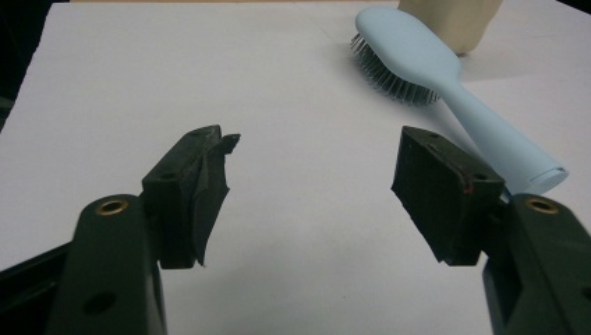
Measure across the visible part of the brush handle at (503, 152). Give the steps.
Physical span ≈ 8.1 cm
Edge pixels: (450, 110), (549, 189)
Apparent span = √((549 - 450)² + (189 - 110)²) = 127 px
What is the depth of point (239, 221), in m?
0.159
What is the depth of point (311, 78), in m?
0.272
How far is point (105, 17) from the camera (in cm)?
31.6
